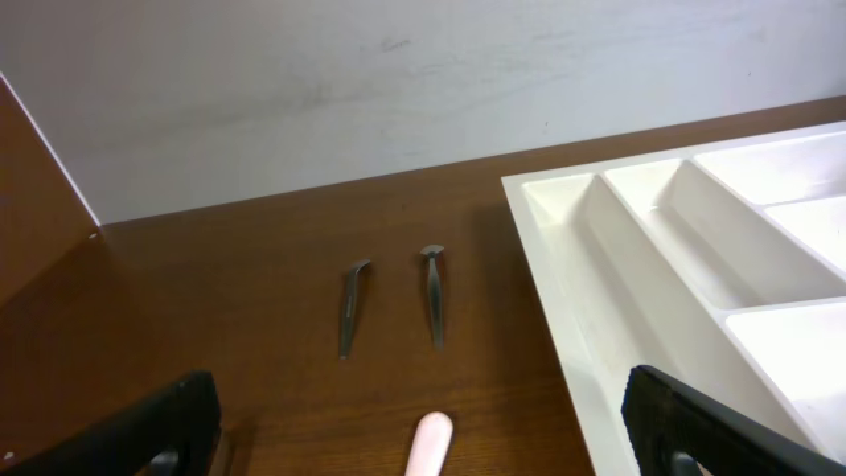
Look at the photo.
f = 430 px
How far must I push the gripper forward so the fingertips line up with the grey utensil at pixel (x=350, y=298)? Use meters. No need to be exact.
0.26 meters
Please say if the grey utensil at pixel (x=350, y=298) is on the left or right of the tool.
Left
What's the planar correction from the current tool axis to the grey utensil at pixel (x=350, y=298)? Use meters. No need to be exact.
Left: 0.07 meters; down: 0.15 meters
